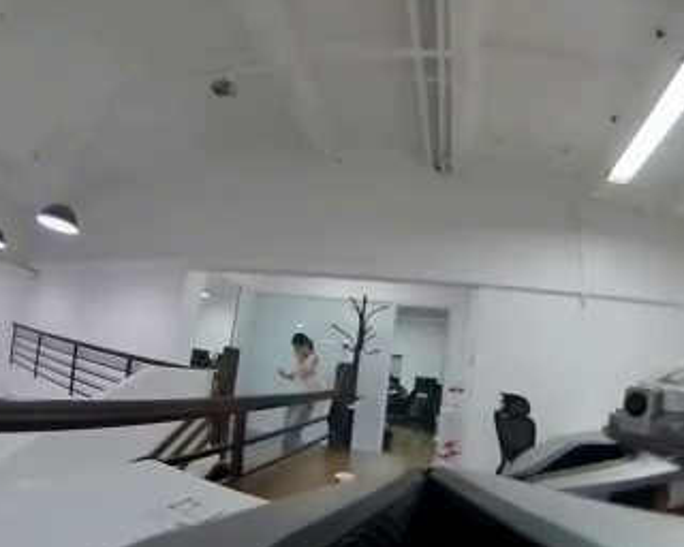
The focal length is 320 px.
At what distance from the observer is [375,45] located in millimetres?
2355

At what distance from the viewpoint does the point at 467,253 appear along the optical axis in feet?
10.053

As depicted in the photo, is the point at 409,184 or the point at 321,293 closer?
the point at 409,184

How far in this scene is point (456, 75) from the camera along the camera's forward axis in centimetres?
218.5

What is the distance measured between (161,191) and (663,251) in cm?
639.3

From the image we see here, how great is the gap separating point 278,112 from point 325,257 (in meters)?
1.618

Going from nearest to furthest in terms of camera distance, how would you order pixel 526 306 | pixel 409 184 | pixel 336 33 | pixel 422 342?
pixel 336 33
pixel 526 306
pixel 409 184
pixel 422 342

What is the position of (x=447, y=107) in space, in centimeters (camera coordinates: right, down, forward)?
(84.8, -145.2, 254.6)

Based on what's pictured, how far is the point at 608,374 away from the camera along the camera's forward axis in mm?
2335

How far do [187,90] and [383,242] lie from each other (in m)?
2.602

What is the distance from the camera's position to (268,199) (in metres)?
3.914

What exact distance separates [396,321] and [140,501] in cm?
497.5

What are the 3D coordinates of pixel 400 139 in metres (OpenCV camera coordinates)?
(0.593, -1.465, 3.378)

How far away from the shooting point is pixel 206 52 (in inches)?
105.07

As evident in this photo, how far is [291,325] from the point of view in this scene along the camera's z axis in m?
5.152

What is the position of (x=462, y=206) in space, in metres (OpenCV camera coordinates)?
(1.244, -0.738, 3.213)

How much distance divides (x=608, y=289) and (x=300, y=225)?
337.8 centimetres

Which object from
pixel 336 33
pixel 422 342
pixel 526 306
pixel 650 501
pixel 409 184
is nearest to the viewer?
pixel 650 501

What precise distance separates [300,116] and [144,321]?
3527 millimetres

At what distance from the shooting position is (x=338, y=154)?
3.753 metres

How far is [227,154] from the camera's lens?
4270 mm

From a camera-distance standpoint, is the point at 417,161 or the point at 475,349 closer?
the point at 475,349
